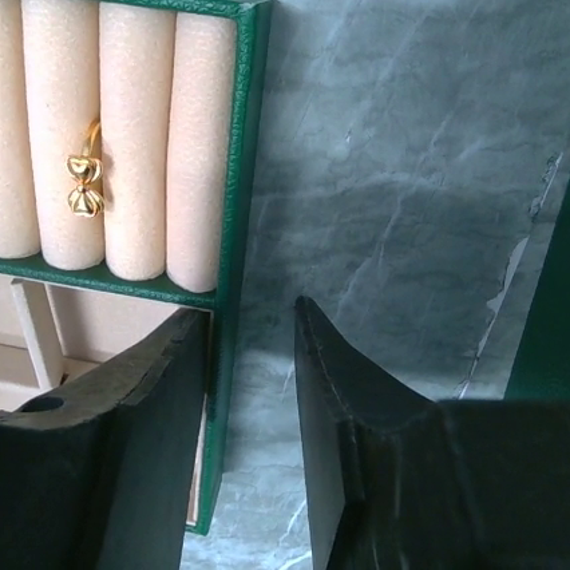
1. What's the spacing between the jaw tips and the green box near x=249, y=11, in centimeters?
8.0cm
